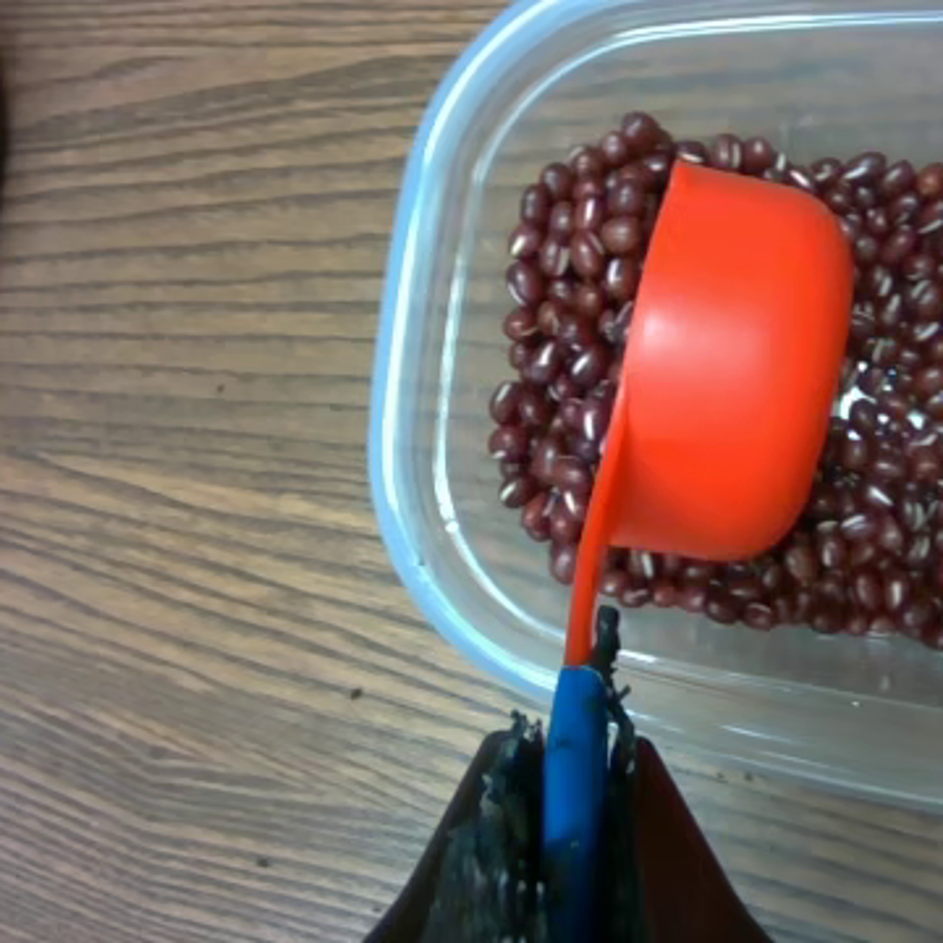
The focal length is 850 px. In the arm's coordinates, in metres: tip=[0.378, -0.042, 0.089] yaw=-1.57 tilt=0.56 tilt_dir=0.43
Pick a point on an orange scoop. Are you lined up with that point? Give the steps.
Orange scoop: at (732, 368)
Going straight down, the gripper lands at: (593, 780)
Offset right in the picture: about 0.013 m
Offset up in the picture: about 0.050 m
Picture right, in the arm's axes = (cos(yaw), sin(yaw)) = (cos(-1.57), sin(-1.57)) = (0.001, -1.000)
Picture up, in the arm's axes = (-sin(yaw), cos(yaw)) = (1.000, 0.001)
Move = offset right * picture right + offset up * picture up = 0.013 * (0.001, -1.000) + 0.050 * (1.000, 0.001) = (0.050, -0.013) m
Target = tip + move = (0.378, -0.042) + (0.050, -0.013) = (0.428, -0.055) m
Distance to move = sqrt(0.050^2 + (-0.013)^2) = 0.052 m
Lined up (within 0.02 m)? 0.052 >= 0.02, so no
